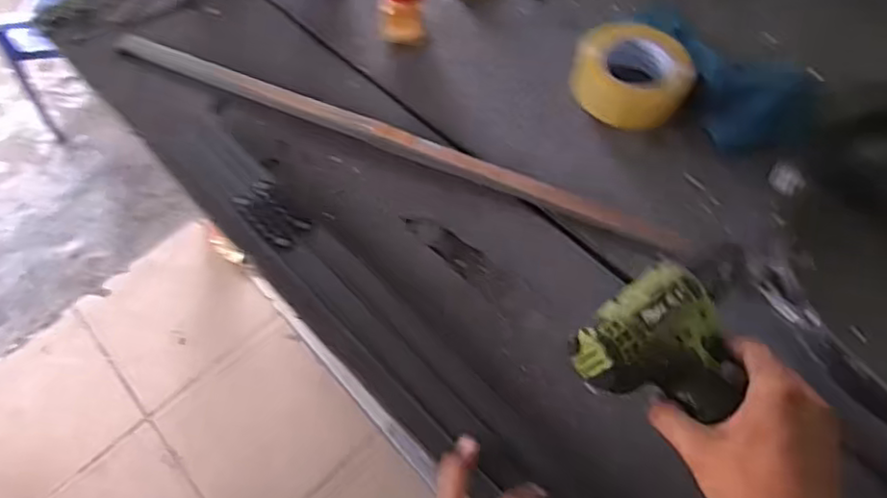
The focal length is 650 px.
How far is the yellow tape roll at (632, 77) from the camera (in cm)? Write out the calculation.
Edges: (569, 77), (696, 77)
True size ~ 15.0 cm
Apparent size = 696 - 569 = 127 px
Distance from the camera = focal length * true size / apparent size = 650 * 15.0 / 127 = 76.8 cm
